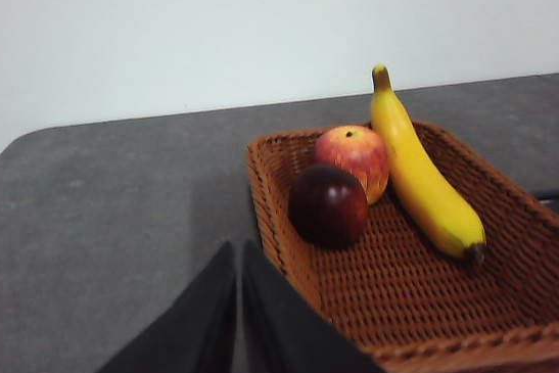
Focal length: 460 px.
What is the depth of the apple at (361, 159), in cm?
40.7
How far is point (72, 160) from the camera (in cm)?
60.0
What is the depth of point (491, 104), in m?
0.664
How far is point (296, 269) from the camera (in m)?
0.315
